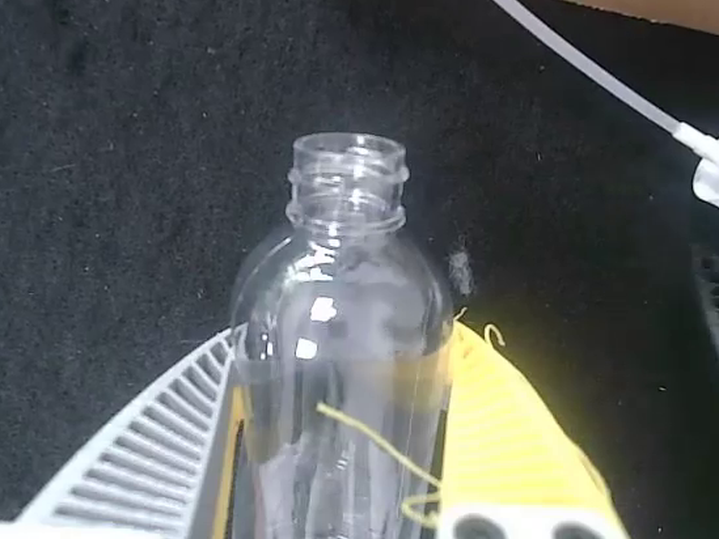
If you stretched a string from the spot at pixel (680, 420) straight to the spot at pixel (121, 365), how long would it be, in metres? Around 0.167 m
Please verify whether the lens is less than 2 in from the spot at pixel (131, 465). No
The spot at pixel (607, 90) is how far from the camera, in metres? Around 0.172 m
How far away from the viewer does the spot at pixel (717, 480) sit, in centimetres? Around 18.5 cm
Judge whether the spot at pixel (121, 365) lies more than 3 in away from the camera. Yes
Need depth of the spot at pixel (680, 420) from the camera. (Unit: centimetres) Around 18.3 cm
